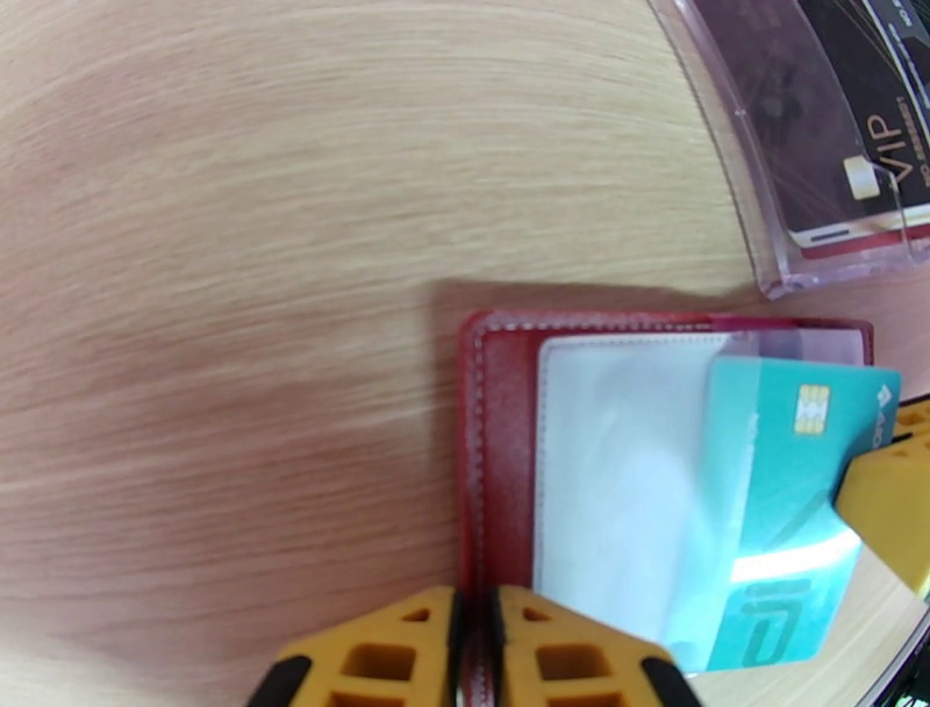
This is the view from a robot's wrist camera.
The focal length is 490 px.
To shift a digital zoom from framing the teal credit card at (792, 421) to framing the wallet, which horizontal direction must the view pan in the image, right or left? left
Would pushing the wallet to the right, as seen from the camera, move it toward the teal credit card at (792, 421)? yes
